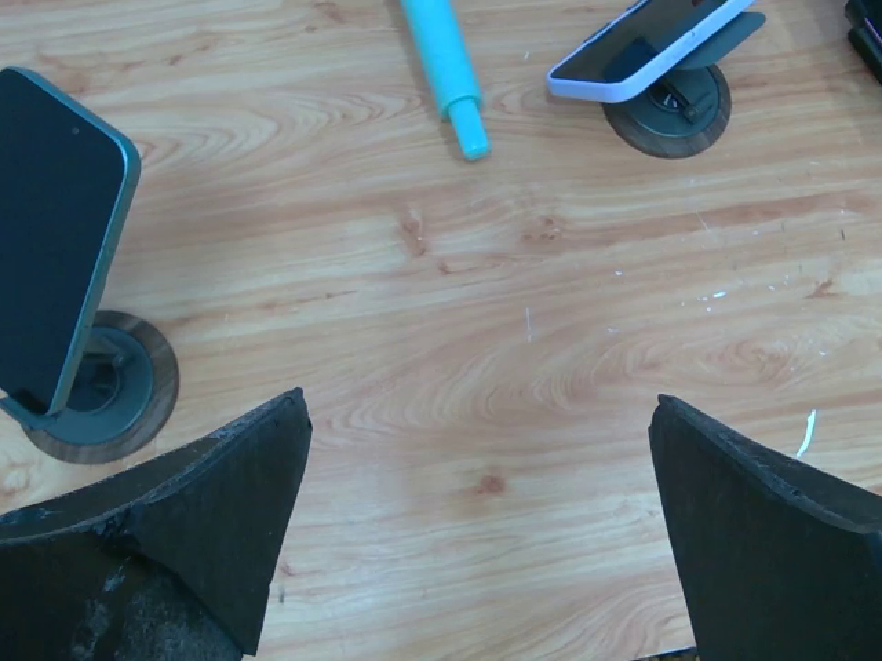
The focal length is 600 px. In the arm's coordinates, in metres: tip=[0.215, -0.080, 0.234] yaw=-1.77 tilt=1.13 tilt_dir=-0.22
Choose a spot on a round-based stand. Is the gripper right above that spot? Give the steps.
Round-based stand: pixel (123, 395)
Spot straight below the gripper: (463, 450)
Error right in the picture: about -0.203 m
Error up in the picture: about 0.027 m
Picture right, in the arm's axes = (cos(yaw), sin(yaw)) = (cos(-1.77), sin(-1.77)) = (-0.198, -0.980)
Picture up, in the arm's axes = (-sin(yaw), cos(yaw)) = (0.980, -0.198)
Move = error right * picture right + error up * picture up = -0.203 * (-0.198, -0.980) + 0.027 * (0.980, -0.198) = (0.067, 0.194) m
Goal = tip + move = (0.215, -0.080) + (0.067, 0.194) = (0.282, 0.114) m
Distance to move = sqrt(0.067^2 + 0.194^2) = 0.205 m
Lined up (within 0.02 m)? 0.205 >= 0.02, so no
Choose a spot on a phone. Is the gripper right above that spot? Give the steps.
Phone: pixel (58, 171)
Spot straight below the gripper: (463, 450)
Error right in the picture: about -0.169 m
Error up in the picture: about 0.101 m
Picture right, in the arm's axes = (cos(yaw), sin(yaw)) = (cos(-1.77), sin(-1.77)) = (-0.198, -0.980)
Picture up, in the arm's axes = (-sin(yaw), cos(yaw)) = (0.980, -0.198)
Move = error right * picture right + error up * picture up = -0.169 * (-0.198, -0.980) + 0.101 * (0.980, -0.198) = (0.132, 0.146) m
Goal = tip + move = (0.215, -0.080) + (0.132, 0.146) = (0.347, 0.066) m
Distance to move = sqrt(0.132^2 + 0.146^2) = 0.197 m
Lined up (within 0.02 m)? 0.197 >= 0.02, so no
